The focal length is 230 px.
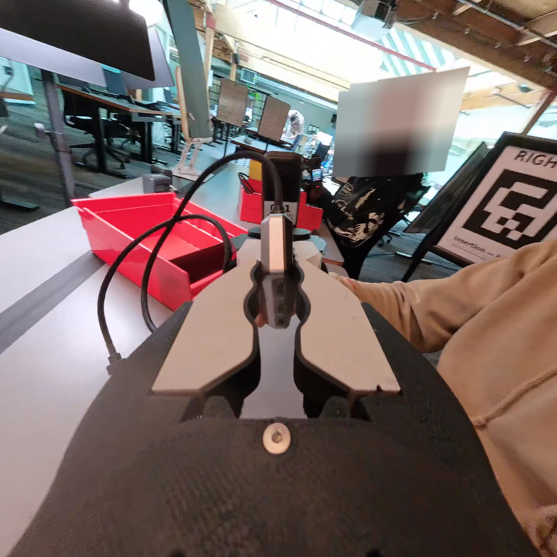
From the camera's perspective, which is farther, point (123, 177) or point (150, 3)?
point (123, 177)

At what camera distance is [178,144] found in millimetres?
4538

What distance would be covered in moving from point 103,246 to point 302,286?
0.458 meters

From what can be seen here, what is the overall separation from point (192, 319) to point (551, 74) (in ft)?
22.631

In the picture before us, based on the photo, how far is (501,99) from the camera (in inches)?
182.30

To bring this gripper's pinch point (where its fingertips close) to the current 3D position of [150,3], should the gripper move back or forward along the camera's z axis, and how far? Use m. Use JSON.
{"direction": "forward", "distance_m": 0.182}

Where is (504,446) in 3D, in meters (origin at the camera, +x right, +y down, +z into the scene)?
(0.268, 0.199, 0.276)

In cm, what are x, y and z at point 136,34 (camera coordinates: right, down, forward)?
(-20.2, -34.5, 33.1)

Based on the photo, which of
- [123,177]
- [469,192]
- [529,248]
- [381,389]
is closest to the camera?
[381,389]

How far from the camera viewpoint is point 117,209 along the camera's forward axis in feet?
1.552

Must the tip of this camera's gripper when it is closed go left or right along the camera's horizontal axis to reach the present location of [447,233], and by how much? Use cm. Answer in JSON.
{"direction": "right", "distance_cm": 47.2}

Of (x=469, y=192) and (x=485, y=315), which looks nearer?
(x=485, y=315)

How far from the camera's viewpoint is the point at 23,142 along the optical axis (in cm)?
286.7

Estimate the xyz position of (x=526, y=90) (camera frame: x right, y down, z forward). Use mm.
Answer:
(4518, -3424, 4259)

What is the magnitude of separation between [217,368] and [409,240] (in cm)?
470.2

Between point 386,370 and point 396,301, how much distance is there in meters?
0.398

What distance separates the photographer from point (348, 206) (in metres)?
1.056

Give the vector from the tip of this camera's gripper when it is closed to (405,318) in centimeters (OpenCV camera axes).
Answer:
(22.7, 8.0, 27.2)

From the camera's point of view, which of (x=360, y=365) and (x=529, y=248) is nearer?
(x=360, y=365)

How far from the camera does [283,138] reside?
3599mm

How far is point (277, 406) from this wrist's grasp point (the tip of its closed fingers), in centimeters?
24.9

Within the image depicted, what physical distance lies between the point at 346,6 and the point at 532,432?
5663 mm

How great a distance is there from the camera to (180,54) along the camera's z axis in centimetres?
80.6

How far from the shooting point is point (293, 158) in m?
0.243

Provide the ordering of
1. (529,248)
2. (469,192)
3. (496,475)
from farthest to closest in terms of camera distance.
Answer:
(469,192), (529,248), (496,475)

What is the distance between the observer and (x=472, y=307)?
0.365m

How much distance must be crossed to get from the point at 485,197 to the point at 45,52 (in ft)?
3.245
